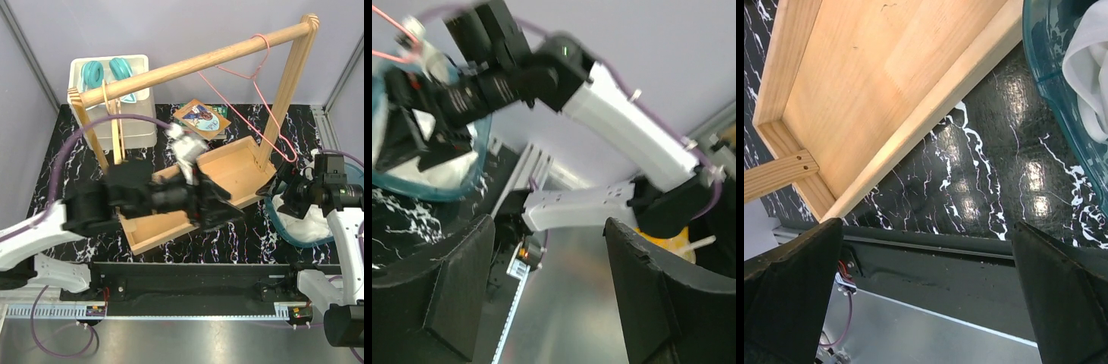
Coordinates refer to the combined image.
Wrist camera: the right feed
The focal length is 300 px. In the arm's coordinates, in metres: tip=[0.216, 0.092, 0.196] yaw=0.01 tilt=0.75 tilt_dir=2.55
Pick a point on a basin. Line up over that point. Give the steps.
Basin: at (1077, 151)
Where the gripper would land: (1046, 133)
Offset right in the picture ≈ 0.043 m
Offset up in the picture ≈ 0.017 m, after correcting for the viewing angle (in raw pixels, the point is below the landing spot)
Picture right, in the arm's axes = (cos(yaw), sin(yaw)) = (cos(0.01), sin(0.01)) = (1.000, 0.010)
Picture up, in the arm's axes = (-sin(yaw), cos(yaw)) = (-0.010, 1.000)
Move = offset right × picture right + offset up × picture up = 0.043 × (1.000, 0.010) + 0.017 × (-0.010, 1.000) = (0.043, 0.017) m
Goal = tip + move = (0.216, 0.092) + (0.043, 0.017) = (0.259, 0.109) m
Distance to move = √(0.043² + 0.017²) = 0.046 m
Already lined up (within 0.02 m)? 0.046 ≥ 0.02, so no
